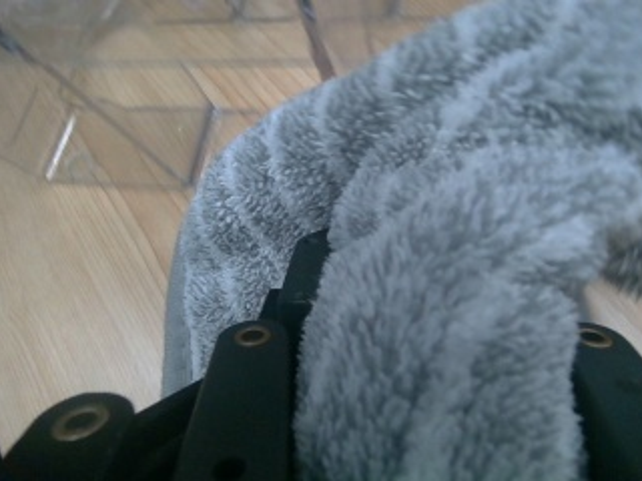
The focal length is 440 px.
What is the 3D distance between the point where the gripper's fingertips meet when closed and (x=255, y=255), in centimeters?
3.7

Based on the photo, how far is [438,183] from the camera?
7.4cm

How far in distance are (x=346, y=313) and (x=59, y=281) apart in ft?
0.563

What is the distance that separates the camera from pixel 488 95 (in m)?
0.073

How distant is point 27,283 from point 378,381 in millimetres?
194

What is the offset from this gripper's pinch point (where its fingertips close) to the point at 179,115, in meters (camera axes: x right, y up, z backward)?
(-0.086, 0.067, -0.105)

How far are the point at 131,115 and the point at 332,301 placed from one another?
18.9 centimetres

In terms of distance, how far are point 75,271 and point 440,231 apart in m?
0.180

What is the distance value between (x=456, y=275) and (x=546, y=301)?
0.014 metres

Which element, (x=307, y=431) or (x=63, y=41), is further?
(x=63, y=41)

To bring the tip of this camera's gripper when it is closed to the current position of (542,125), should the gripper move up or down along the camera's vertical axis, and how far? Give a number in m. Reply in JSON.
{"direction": "up", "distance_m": 0.025}

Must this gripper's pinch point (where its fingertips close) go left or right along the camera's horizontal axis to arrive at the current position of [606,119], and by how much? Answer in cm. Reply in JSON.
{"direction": "right", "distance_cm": 2.7}

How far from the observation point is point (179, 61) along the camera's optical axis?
0.228 m

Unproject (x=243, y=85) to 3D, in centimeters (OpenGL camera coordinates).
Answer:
(-3.7, 7.5, -21.3)

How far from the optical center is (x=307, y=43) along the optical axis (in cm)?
21.4

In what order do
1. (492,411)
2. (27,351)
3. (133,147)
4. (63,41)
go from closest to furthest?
1. (492,411)
2. (27,351)
3. (133,147)
4. (63,41)

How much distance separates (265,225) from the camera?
11.4 cm

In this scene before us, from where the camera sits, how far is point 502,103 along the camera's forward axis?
0.072m

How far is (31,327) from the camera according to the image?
193 mm

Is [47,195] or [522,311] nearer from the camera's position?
[522,311]

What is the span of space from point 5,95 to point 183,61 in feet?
0.336

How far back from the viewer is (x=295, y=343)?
7.8 centimetres

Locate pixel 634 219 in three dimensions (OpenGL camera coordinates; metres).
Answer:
(0.050, 0.003, -0.065)

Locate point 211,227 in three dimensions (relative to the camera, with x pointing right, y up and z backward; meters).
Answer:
(-0.030, 0.004, -0.123)

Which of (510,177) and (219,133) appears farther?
(219,133)

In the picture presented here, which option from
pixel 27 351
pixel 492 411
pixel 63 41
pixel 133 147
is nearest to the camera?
pixel 492 411

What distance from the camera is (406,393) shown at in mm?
61
